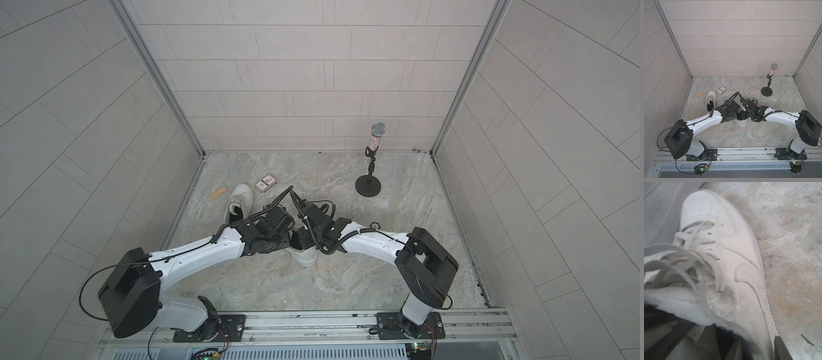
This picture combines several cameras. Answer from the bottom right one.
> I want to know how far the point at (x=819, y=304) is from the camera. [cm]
Roughly 14 cm.
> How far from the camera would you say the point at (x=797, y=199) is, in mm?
Roughly 173 mm.
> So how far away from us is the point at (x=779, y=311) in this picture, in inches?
Roughly 6 in.
